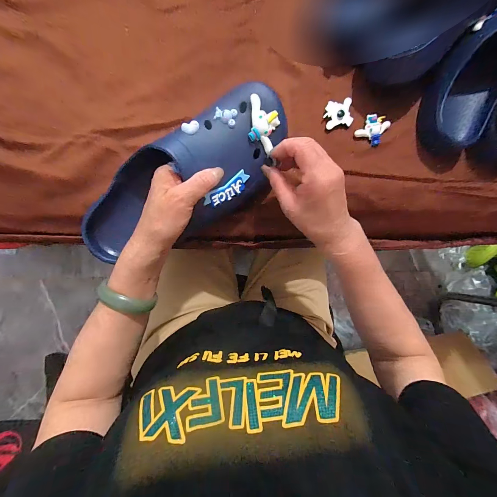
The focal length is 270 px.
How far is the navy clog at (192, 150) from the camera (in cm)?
32.3
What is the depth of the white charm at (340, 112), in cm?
38.8
